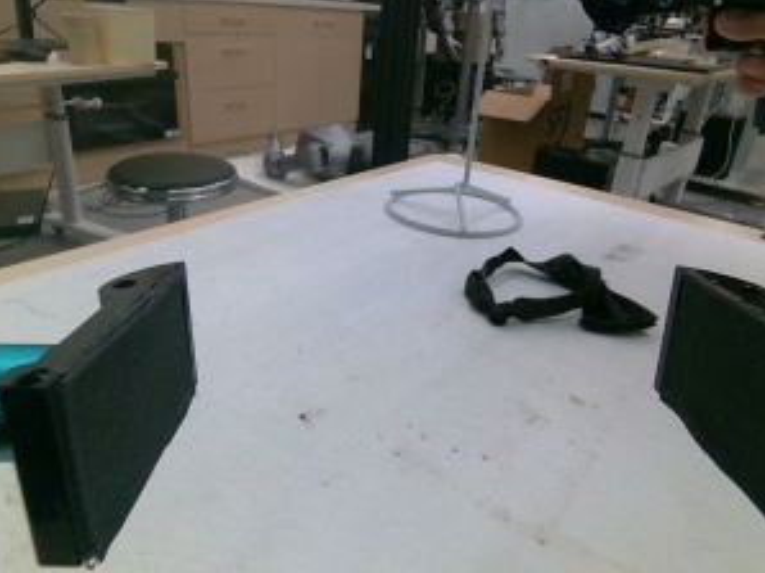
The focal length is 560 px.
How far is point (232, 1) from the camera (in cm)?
281.3
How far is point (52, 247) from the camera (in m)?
1.93
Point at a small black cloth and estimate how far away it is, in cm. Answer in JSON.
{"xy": [612, 314], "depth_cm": 36.8}
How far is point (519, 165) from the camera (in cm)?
237.7
